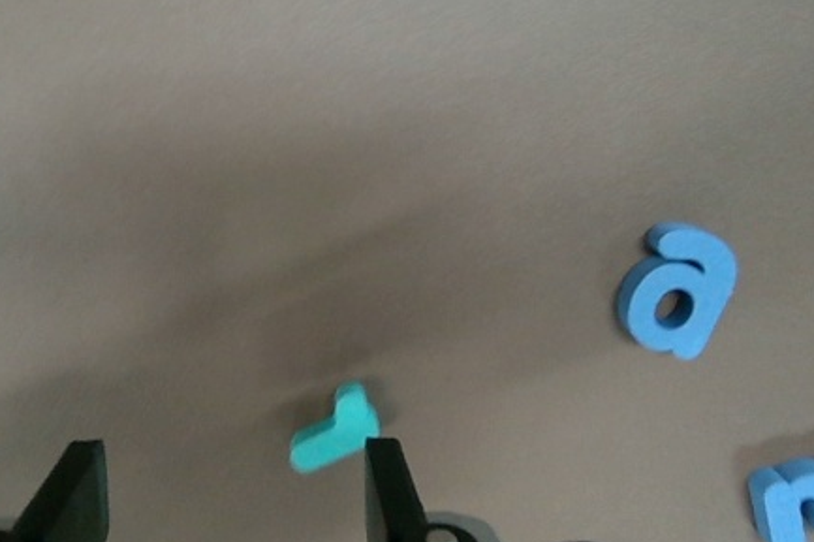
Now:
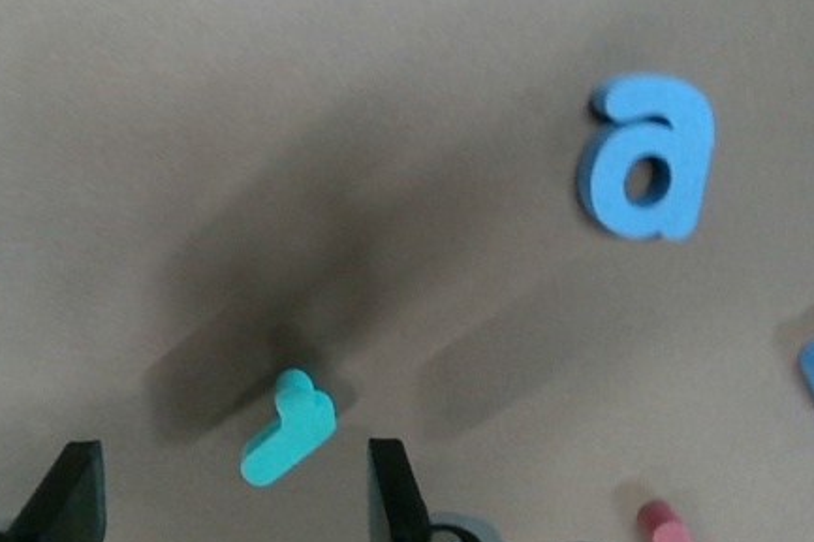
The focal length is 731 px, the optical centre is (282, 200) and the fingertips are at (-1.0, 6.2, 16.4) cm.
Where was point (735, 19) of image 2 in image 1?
[771, 204]
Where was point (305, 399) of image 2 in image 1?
[358, 408]
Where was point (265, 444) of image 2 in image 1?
[315, 437]
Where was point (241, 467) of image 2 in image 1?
[290, 453]
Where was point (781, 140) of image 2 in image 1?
[780, 304]
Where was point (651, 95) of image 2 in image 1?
[694, 244]
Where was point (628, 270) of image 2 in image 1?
[639, 373]
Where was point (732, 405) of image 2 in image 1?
[687, 501]
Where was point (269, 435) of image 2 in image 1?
[321, 431]
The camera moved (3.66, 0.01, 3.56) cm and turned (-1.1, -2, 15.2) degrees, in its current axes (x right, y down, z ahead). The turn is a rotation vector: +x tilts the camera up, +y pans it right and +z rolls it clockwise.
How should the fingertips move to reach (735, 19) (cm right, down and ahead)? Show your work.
Same point in image 1: (771, 204)
Lens distortion: small
Without the rotation = (771, 204) rotated by (1.1, 2, -15.2) degrees = (791, 55)
Shift in x = 791 − 735 = 56 px
Pixels from centre = 791 − 282 = 509 px
Depth = (focal length × move right − pixels from centre × move ahead) / shift = (731 × 3.66 − 509 × 3.56) / 56 = (2675.46 − 1812.04) / 56 = 863.42 / 56 = 15.4 cm
Right of the camera = (x − centre x) × depth / focal length = (735 − 282) × 15.4 / 731 = 9.5 cm
Down from the camera = (y − centre y) × depth / focal length = (19 − 200) × 15.4 / 731 = -3.8 cm
Offset = (right, down, depth) − fingertips = (9.5, -3.8, 15.4) − (-1.0, 6.2, 16.4) = (10.5, -10.0, -1.0) cm
Would the fingertips close on that exact spot? no
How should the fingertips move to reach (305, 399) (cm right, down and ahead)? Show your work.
Same point in image 1: (358, 408)
Lens distortion: small
Without the rotation = (358, 408) rotated by (1.1, 2, -15.2) degrees = (433, 364)
Shift in x = 433 − 305 = 128 px
Pixels from centre = 433 − 282 = 151 px
Depth = (focal length × move right − pixels from centre × move ahead) / shift = (731 × 3.66 − 151 × 3.56) / 128 = (2675.46 − 537.56) / 128 = 2137.9 / 128 = 16.7 cm
Right of the camera = (x − centre x) × depth / focal length = (305 − 282) × 16.7 / 731 = 0.5 cm
Down from the camera = (y − centre y) × depth / focal length = (399 − 200) × 16.7 / 731 = 4.5 cm
Offset = (right, down, depth) − fingertips = (0.5, 4.5, 16.7) − (-1.0, 6.2, 16.4) = (1.5, -1.7, 0.3) cm
Would the fingertips close on that exact spot? maybe
